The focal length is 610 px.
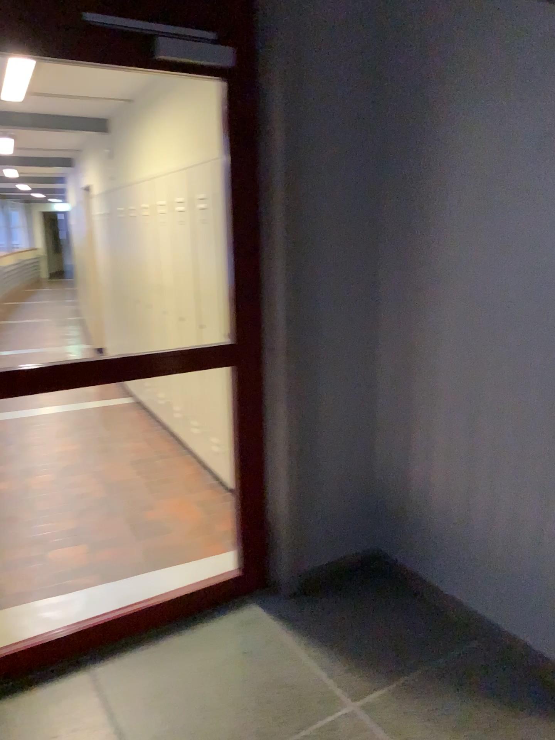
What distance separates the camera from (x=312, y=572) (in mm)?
2707

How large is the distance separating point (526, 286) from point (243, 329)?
1.03 m

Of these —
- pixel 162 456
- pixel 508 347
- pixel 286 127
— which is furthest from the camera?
pixel 162 456

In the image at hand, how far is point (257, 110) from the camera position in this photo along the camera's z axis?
2.22 m

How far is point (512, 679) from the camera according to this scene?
6.82ft

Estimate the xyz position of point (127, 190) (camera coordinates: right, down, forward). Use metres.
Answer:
(-1.13, -1.30, 4.66)

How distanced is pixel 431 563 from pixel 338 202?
152cm

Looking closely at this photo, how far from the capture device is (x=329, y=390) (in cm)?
261

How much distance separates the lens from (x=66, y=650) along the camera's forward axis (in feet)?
7.31

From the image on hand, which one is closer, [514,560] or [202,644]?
[514,560]

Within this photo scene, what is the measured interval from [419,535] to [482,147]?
5.02 feet

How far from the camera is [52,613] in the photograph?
246 cm

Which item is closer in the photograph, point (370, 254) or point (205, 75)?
point (205, 75)

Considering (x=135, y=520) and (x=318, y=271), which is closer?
(x=318, y=271)

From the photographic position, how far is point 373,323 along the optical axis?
8.68 feet

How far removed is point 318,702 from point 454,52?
222 cm

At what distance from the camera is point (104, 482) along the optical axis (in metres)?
3.78

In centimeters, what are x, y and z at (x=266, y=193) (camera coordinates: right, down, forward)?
(-4, -62, 225)

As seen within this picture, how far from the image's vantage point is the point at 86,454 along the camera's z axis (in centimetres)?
425

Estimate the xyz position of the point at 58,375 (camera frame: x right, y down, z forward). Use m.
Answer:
(-0.74, 0.05, 2.09)

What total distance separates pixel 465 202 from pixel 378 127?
1.81 feet

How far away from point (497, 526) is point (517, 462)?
10.6 inches

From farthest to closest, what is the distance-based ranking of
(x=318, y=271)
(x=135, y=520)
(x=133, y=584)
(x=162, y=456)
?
(x=162, y=456) → (x=135, y=520) → (x=133, y=584) → (x=318, y=271)
